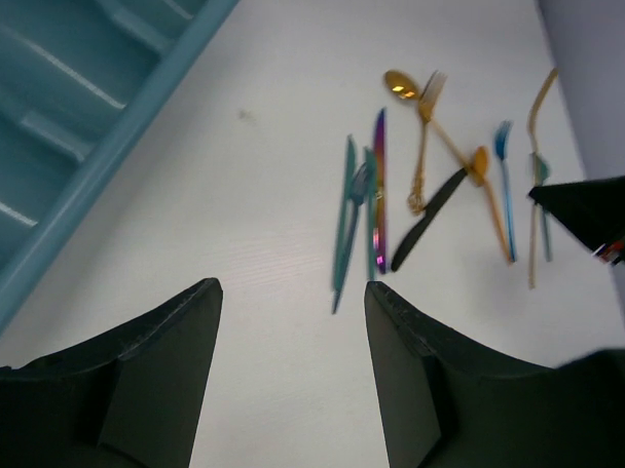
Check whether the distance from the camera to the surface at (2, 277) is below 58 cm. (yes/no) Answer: yes
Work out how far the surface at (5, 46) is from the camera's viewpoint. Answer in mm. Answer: Its depth is about 321 mm.
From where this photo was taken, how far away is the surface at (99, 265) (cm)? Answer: Its depth is about 34 cm.
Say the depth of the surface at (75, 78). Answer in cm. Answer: Maybe 34 cm.
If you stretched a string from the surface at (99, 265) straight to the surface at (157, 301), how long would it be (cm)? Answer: It comes to 6 cm.
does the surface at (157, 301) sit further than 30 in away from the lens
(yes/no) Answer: no
